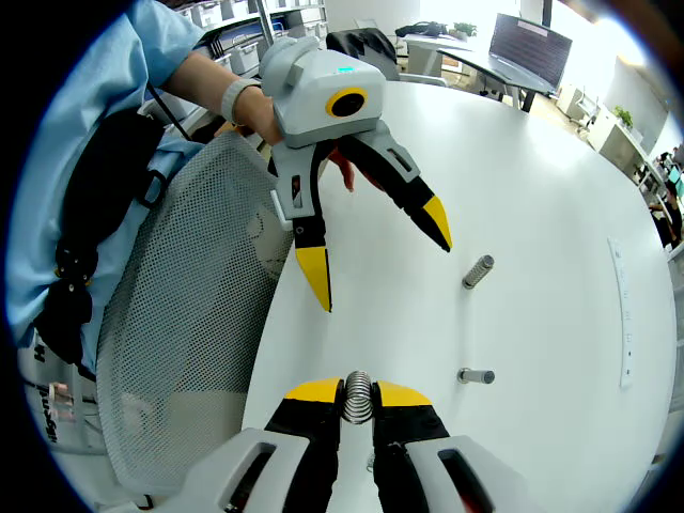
range to the surface at <263, 226> = 11in
estimated depth of the surface at <508, 379> = 7in
est. distance the surface at <508, 379> to the surface at <463, 423> = 3in
camera-nearest of the surface at <224, 428> and the surface at <463, 423> = the surface at <463, 423>
farther from camera (the surface at <275, 296> vs the surface at <468, 152>) = the surface at <468, 152>
straight-line distance the surface at <468, 152> to the surface at <224, 428> = 23in
